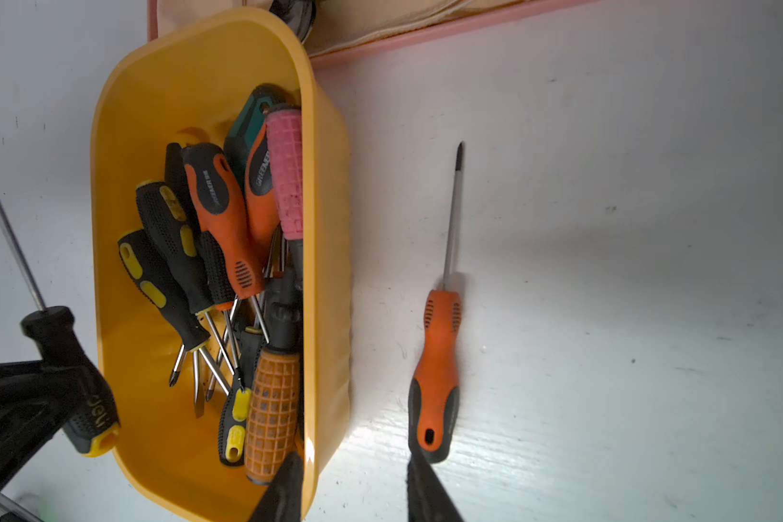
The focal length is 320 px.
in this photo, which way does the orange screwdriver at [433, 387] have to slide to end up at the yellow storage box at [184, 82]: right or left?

left

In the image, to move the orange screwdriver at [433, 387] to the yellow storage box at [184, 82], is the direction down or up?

up

